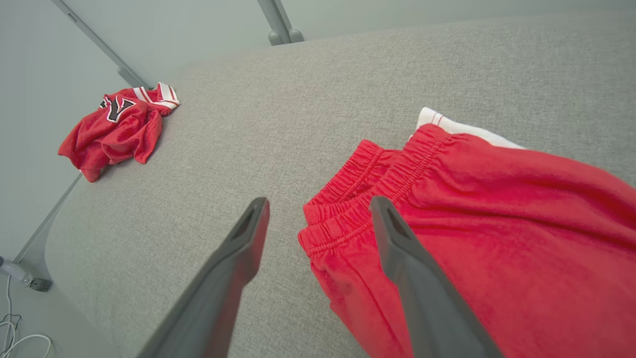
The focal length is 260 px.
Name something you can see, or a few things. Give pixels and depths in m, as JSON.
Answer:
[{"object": "grey metal post", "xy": [277, 19], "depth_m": 0.685}]

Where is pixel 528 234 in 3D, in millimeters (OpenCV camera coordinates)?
(95, 25, 118)

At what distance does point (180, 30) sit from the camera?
2.725ft

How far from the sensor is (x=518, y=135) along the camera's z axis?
0.187m

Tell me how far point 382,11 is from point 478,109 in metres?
0.476

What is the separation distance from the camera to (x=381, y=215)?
94mm

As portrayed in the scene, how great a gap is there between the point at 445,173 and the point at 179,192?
0.881ft

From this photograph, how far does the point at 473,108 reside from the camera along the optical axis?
0.211 m

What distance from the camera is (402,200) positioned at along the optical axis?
148mm

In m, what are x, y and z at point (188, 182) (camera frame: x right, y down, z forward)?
(-0.146, 0.004, 0.291)

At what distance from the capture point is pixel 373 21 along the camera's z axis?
598 millimetres

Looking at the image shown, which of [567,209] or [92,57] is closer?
[567,209]

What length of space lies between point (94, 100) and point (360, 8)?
3.615 ft

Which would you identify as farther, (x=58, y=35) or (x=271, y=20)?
(x=58, y=35)

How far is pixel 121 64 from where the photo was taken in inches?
43.05

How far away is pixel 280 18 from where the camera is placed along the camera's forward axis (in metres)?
0.685

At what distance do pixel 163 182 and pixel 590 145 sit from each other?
39.2cm

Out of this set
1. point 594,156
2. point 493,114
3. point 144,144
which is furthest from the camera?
point 144,144
